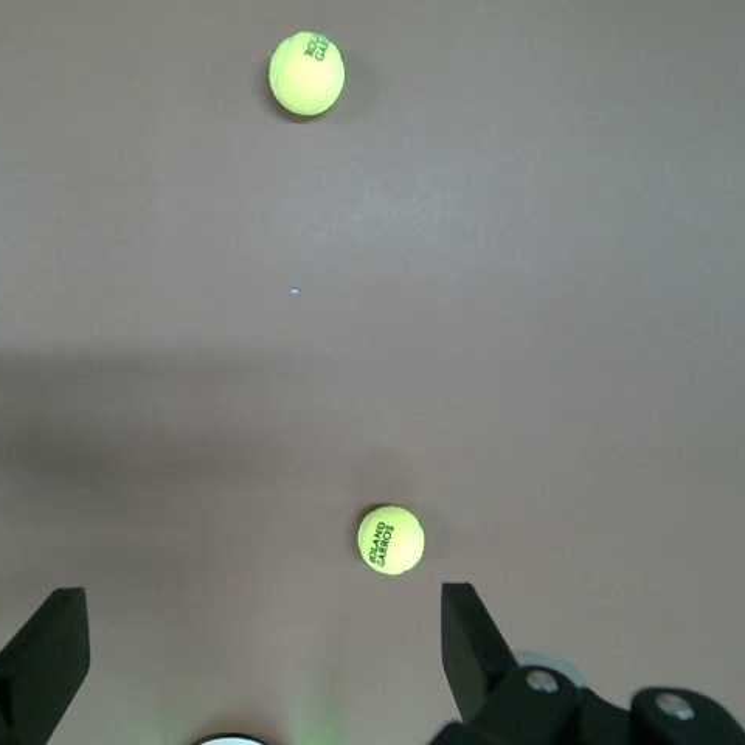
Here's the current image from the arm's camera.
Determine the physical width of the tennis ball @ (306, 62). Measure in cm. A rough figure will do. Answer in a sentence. In reality, the tennis ball @ (306, 62) is 7 centimetres wide.
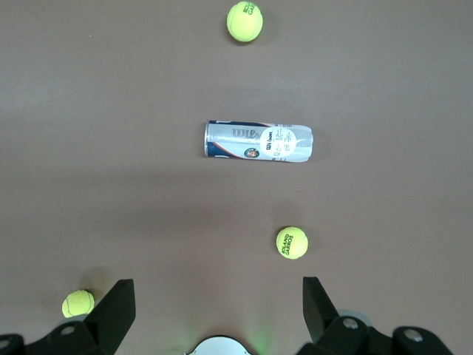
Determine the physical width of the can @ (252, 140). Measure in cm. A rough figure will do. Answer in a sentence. In reality, the can @ (252, 140) is 7 centimetres wide.
